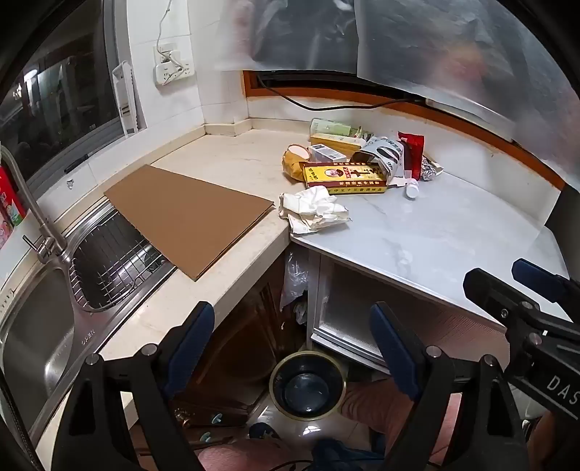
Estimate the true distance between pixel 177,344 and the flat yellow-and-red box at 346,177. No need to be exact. It comes to 0.35 m.
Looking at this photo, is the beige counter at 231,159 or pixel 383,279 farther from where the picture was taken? I'd go with the beige counter at 231,159.
